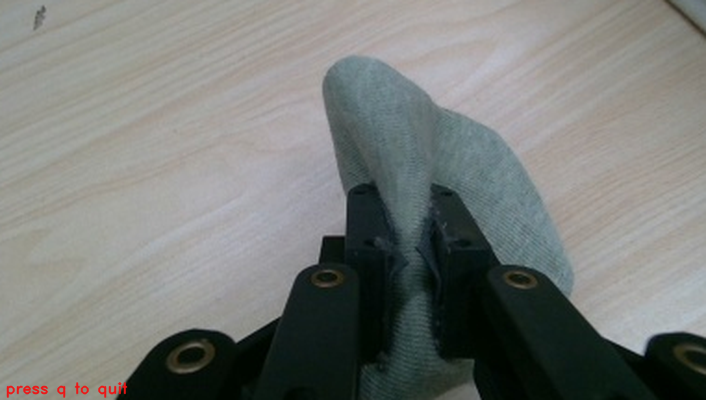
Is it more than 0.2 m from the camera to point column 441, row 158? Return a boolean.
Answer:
False
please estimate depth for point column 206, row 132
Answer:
~0.183 m
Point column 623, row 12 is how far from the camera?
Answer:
~0.176 m
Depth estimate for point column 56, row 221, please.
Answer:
~0.179 m
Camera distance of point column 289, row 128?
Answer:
~0.179 m
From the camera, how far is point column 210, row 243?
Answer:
~0.166 m
